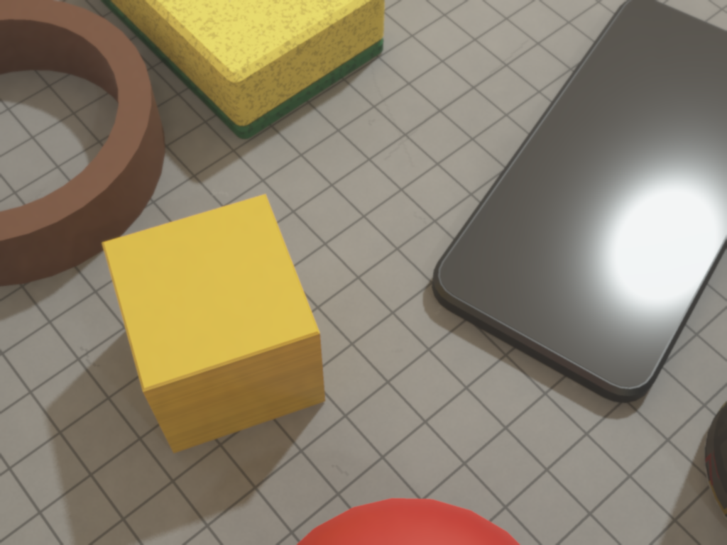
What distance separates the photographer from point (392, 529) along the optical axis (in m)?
0.189

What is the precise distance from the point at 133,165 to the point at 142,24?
0.216 feet

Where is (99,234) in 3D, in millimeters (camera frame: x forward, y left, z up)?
(283, 79, 11)

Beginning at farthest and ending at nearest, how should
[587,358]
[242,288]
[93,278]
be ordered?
[93,278]
[587,358]
[242,288]

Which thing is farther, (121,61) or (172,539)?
(121,61)

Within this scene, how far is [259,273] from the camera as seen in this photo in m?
0.235

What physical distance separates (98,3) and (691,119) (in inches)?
8.31

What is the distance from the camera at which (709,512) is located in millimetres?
250

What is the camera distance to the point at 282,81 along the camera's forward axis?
0.990 feet

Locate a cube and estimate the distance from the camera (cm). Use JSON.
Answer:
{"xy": [216, 322], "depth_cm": 22.8}

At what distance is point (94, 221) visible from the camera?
0.910 feet

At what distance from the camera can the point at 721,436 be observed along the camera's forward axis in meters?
0.241

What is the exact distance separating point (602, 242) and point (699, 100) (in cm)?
6.7

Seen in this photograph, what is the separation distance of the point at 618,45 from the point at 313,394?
6.43 inches

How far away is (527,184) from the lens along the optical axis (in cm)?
29.3

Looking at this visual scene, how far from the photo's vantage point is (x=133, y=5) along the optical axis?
0.315 meters

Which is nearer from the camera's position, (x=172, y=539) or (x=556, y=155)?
(x=172, y=539)

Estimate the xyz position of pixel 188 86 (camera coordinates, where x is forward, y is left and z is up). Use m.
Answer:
(0.320, 0.059, 0.063)
